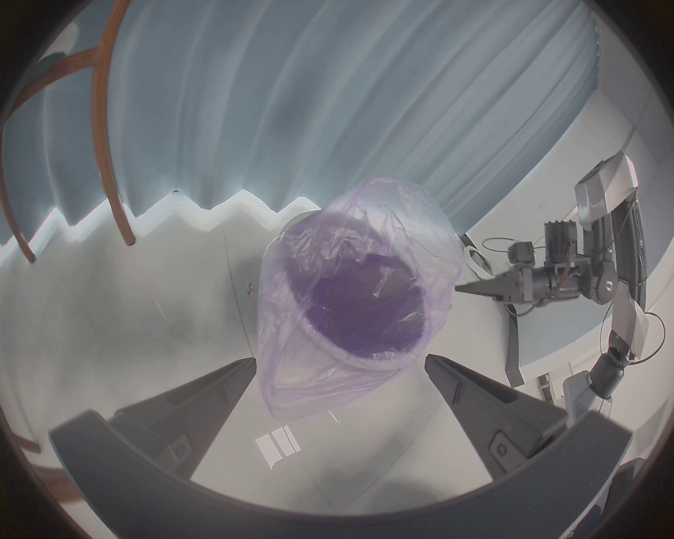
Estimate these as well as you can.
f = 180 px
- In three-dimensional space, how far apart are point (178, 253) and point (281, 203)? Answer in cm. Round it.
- 30 cm
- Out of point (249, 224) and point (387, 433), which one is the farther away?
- point (249, 224)
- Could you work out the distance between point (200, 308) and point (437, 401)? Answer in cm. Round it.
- 66 cm
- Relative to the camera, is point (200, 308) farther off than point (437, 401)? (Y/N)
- N
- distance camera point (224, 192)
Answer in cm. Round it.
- 40 cm
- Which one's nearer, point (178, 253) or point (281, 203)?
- point (178, 253)
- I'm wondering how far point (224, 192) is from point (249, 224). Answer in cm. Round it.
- 11 cm
